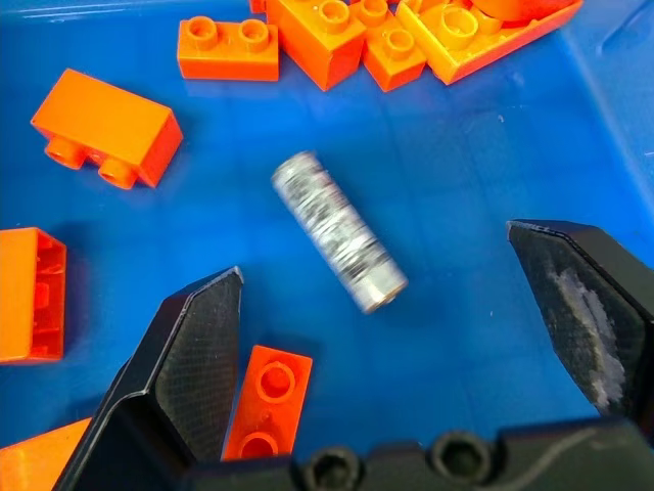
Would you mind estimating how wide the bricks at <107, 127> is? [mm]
23 millimeters
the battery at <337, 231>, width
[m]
0.015 meters
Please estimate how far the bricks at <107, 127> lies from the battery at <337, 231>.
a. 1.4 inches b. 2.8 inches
b
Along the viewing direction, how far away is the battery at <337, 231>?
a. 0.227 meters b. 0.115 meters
b
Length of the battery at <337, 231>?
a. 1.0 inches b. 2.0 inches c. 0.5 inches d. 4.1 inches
b
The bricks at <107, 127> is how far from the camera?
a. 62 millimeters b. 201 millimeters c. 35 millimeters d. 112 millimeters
d
